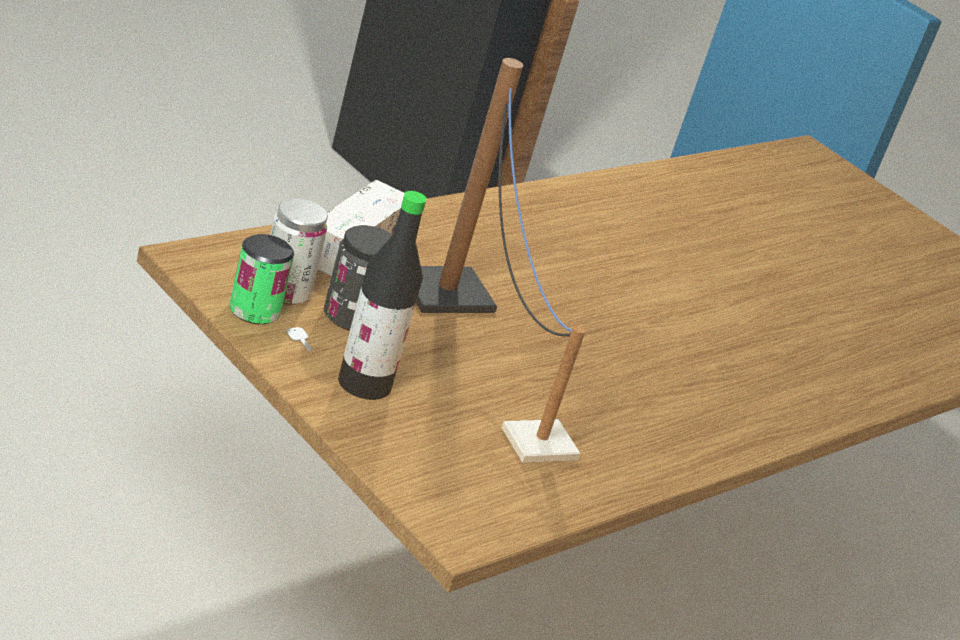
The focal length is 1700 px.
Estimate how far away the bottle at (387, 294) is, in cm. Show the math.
Physical span ≈ 7.4 cm
Edges: (361, 287), (415, 302)
Span in the image = sqrt((415 - 361)^2 + (302 - 287)^2) = 56 px
Distance = focal length * physical span / span in the image = 1700 * 7.4 / 56 = 224.6 cm
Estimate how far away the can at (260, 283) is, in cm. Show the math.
Physical span ≈ 12.7 cm
Edges: (252, 323), (271, 235)
Span in the image = sqrt((271 - 252)^2 + (323 - 235)^2) = 90 px
Distance = focal length * physical span / span in the image = 1700 * 12.7 / 90 = 239.9 cm
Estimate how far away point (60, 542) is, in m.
2.813
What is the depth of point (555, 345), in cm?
256.2
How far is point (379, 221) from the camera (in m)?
2.598
